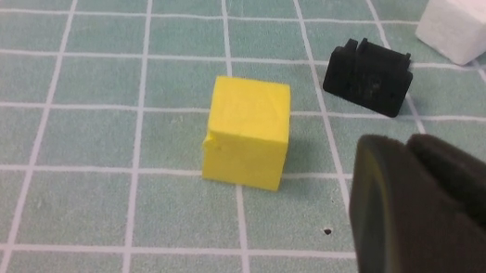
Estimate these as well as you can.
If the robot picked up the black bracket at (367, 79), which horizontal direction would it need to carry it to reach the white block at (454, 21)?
right
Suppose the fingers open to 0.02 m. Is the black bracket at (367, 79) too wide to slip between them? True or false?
True
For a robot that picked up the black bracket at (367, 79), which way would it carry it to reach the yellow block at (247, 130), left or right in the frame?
left
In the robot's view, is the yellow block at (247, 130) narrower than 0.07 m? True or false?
True
